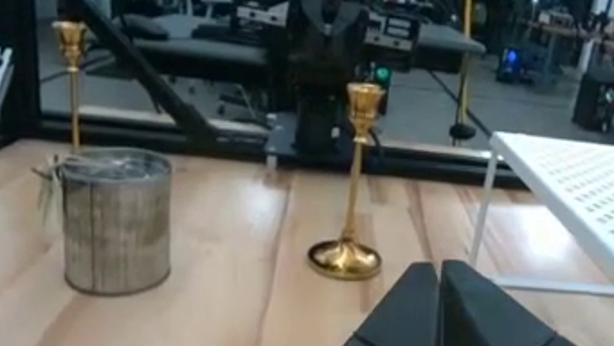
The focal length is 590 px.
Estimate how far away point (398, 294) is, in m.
0.089
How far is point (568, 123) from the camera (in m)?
4.742
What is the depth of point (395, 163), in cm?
78.9
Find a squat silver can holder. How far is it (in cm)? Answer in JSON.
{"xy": [114, 179], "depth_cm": 40.5}
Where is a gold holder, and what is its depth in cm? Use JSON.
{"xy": [343, 260], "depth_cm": 51.0}
